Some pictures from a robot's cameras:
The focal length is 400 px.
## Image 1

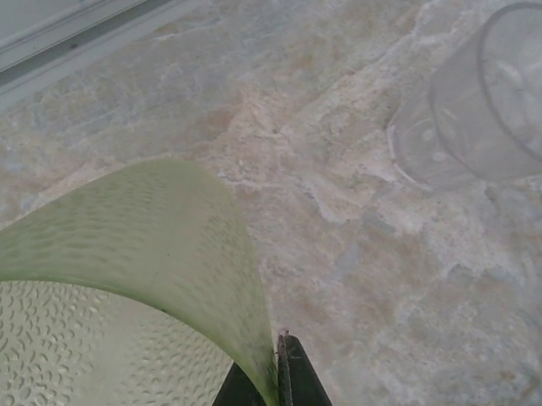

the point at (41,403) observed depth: 111 mm
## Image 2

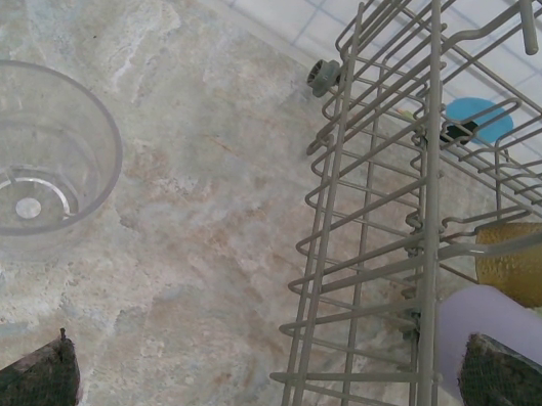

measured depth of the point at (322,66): 369 mm
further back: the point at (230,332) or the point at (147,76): the point at (147,76)
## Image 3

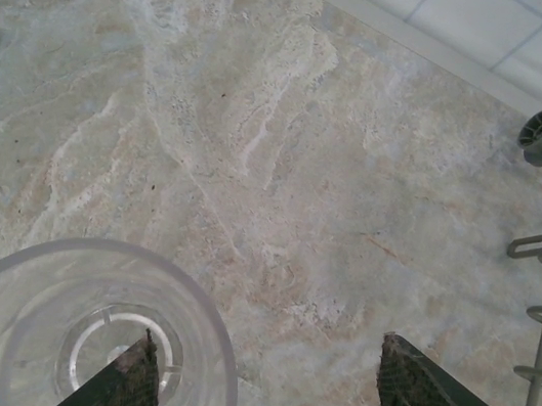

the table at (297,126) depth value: 239 mm
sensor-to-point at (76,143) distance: 209 mm
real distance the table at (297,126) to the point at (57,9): 151 mm
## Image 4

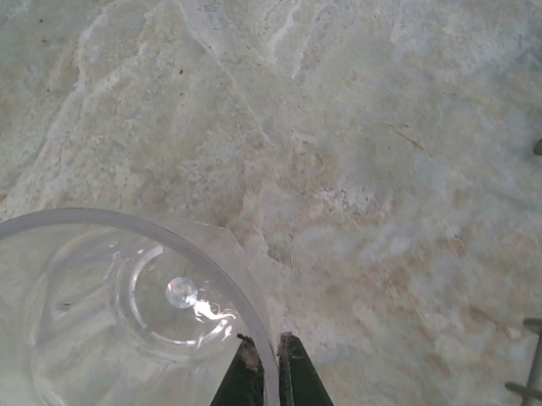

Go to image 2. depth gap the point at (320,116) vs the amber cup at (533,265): 99 mm
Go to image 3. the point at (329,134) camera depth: 242 mm
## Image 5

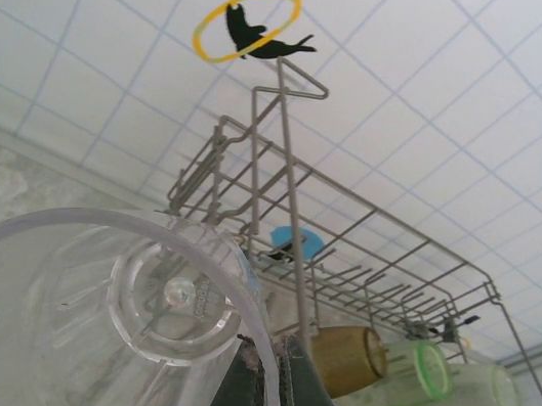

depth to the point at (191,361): 167 mm
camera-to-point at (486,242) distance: 605 mm
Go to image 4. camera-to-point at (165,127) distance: 202 mm
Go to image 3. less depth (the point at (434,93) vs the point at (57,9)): the point at (57,9)
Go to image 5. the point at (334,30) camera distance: 388 mm
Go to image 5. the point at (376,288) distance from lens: 676 mm
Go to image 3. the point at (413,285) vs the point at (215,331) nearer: the point at (215,331)
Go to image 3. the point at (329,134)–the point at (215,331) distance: 159 mm
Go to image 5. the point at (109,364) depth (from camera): 164 mm
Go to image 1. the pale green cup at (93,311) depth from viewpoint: 124 mm
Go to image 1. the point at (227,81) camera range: 244 mm
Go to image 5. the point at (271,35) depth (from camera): 390 mm
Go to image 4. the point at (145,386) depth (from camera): 166 mm
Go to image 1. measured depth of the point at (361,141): 262 mm
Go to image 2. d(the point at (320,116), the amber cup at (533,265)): 221 mm
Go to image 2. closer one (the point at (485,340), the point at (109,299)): the point at (485,340)
